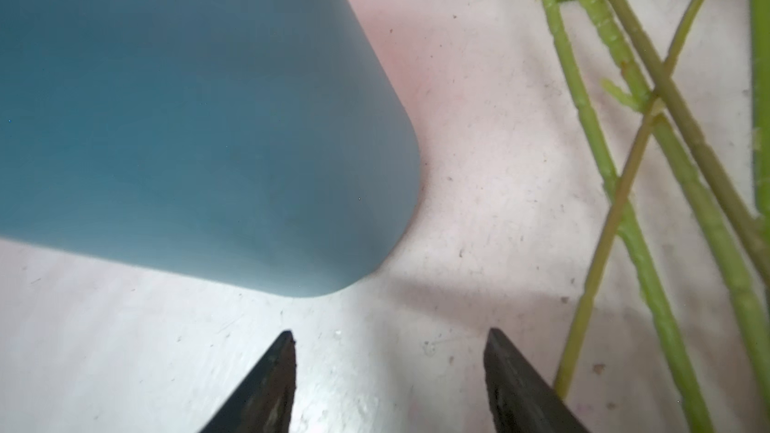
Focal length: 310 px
Centering the claw on the stem at column 630, row 233 means moving it 8.6 cm to the right and 2.0 cm up.
The along-axis distance from the fingertips to the stem at column 630, row 233 works out to 2.8 cm.
